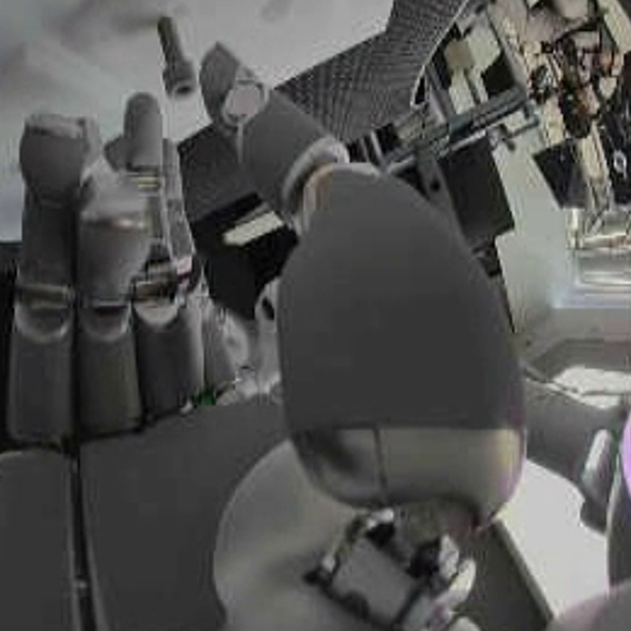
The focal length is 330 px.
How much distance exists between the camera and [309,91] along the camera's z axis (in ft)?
0.893

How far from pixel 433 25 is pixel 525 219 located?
3297mm

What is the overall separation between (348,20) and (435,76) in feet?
3.524

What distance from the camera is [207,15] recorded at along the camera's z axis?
0.358 ft

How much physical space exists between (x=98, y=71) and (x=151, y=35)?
1.17 inches

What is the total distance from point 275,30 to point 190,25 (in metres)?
0.058

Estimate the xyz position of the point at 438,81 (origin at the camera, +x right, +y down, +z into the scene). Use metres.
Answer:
(0.481, -0.647, 1.027)

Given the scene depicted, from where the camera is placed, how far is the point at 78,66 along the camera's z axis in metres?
0.094

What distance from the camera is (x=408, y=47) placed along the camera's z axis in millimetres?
278

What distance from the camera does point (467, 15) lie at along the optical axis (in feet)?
2.928

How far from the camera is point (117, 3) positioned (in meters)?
0.077

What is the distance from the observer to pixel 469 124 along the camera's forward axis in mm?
1074

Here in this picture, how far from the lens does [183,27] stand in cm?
10.7

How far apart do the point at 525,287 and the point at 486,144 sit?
2.356m

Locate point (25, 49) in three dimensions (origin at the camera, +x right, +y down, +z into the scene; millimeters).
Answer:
(-107, -74, 69)

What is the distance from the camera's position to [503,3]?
5.627ft

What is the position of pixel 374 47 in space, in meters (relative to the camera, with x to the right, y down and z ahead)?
(0.061, -0.183, 0.244)
